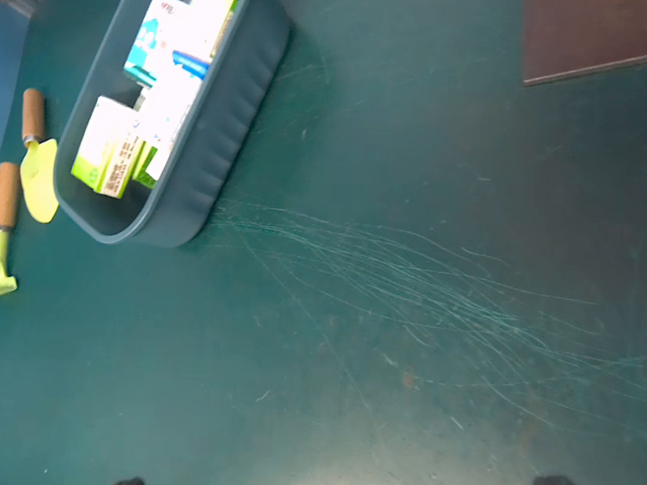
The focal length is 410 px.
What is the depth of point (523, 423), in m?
0.216
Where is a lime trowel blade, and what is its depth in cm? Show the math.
Position in the image: (39, 159)
Edge pixels: (38, 144), (40, 222)
Apparent size = √((40 − 38)² + (222 − 144)²) = 78 px
Actual size ≈ 9.3 cm
Depth = focal length × actual size / apparent size = 410 × 9.3 / 78 = 48.9 cm
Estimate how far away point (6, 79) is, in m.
0.612
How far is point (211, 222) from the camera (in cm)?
35.6
